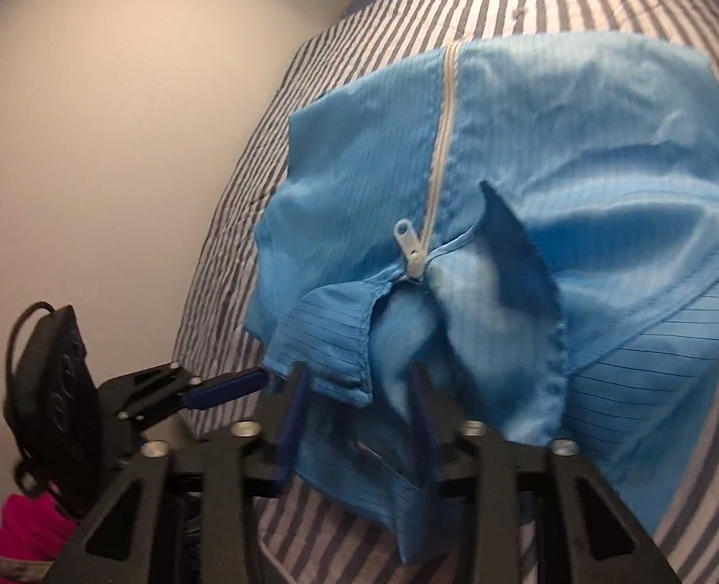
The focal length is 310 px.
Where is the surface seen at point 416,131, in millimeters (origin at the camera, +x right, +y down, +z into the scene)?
(42, -116, 201)

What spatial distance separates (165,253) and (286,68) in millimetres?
465

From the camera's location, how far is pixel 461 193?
175 millimetres

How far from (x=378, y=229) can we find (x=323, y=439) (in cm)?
15.7

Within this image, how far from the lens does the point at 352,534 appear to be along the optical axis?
7.35 inches

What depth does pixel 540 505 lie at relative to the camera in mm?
55

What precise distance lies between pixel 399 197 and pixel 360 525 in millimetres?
242

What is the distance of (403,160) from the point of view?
0.206 m

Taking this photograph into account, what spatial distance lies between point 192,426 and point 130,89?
1.941 feet

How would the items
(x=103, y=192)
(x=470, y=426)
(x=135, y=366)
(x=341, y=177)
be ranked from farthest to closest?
(x=135, y=366), (x=103, y=192), (x=341, y=177), (x=470, y=426)

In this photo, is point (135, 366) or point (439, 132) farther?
point (135, 366)

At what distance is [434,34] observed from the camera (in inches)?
10.12

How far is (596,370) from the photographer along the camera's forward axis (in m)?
0.098

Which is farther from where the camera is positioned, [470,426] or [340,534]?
[340,534]

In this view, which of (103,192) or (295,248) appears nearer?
(295,248)

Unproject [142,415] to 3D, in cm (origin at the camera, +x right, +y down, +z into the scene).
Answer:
(-15.9, 9.1, 17.3)

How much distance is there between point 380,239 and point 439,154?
0.071 m

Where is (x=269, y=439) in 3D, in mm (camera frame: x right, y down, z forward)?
(-24, 39, 73)

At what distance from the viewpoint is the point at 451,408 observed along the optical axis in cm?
8.4

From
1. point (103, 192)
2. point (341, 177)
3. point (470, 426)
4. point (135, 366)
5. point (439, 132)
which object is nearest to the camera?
point (470, 426)

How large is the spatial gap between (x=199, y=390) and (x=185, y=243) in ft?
1.364

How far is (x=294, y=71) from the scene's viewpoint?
49.4 centimetres

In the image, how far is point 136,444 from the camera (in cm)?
15.4
